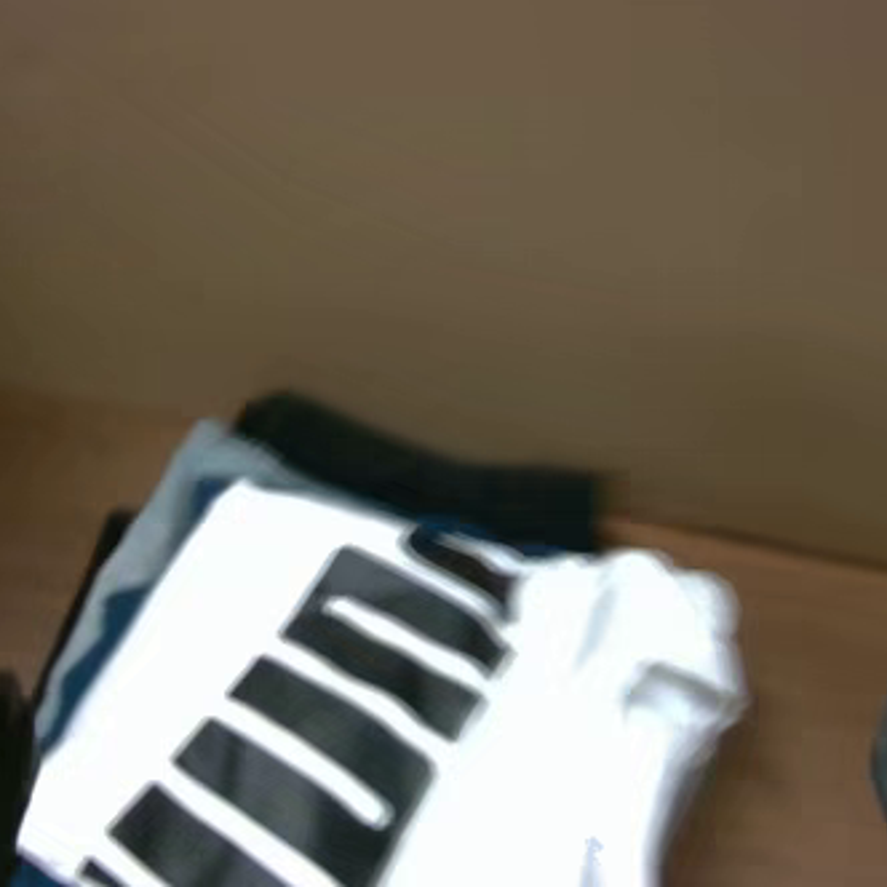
The white fabric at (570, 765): how far in front of the fingers, along the direction the hand points in cm? Digits only. 14.5
The black garment at (533, 503): how far in front of the fingers, along the direction the hand points in cm? Digits only. 33.6
In which direction and by how much should the end effector translate sideways to align with the black garment at (533, 503) in cm? Digits only. Use signs: + is left. -3.9
How far sideways must you move the gripper to be aligned with the white fabric in cm? Digits only. Positive means left. -3.9
